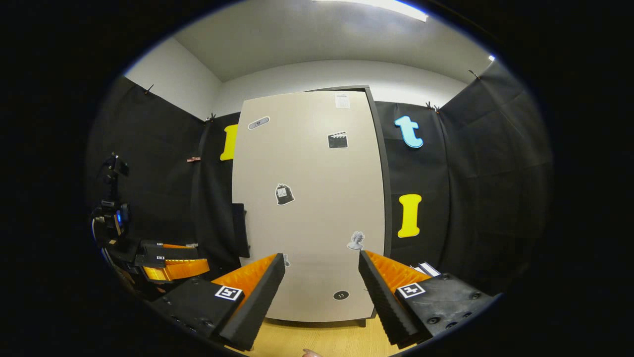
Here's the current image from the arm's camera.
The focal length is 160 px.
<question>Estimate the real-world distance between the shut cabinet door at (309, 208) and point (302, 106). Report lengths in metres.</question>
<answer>About 0.302 m.</answer>
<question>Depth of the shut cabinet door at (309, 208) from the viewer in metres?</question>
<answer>About 0.344 m.</answer>
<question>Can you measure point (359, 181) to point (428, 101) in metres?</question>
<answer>About 1.277 m.</answer>
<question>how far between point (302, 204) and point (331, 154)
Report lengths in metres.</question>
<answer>About 0.143 m.</answer>
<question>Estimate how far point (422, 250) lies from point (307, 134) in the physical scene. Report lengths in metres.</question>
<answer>About 1.037 m.</answer>
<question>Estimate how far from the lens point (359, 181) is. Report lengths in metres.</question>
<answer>About 0.344 m.</answer>
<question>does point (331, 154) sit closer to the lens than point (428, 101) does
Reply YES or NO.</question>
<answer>YES.</answer>
